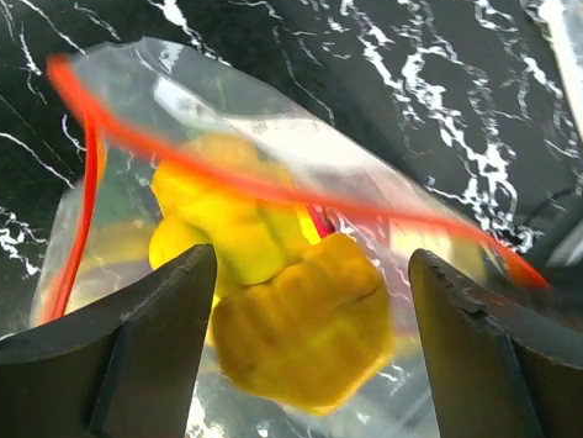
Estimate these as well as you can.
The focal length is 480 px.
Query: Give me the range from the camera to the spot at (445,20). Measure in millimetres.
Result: Maybe 396 millimetres.
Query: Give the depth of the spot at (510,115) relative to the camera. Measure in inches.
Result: 16.8 inches from the camera.
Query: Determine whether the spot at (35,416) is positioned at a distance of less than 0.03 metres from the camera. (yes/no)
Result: no
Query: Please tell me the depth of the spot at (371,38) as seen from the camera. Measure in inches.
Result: Close to 15.0 inches.
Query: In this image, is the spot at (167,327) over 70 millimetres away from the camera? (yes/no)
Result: yes
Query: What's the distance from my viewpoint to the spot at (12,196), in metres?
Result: About 0.330 metres from the camera.
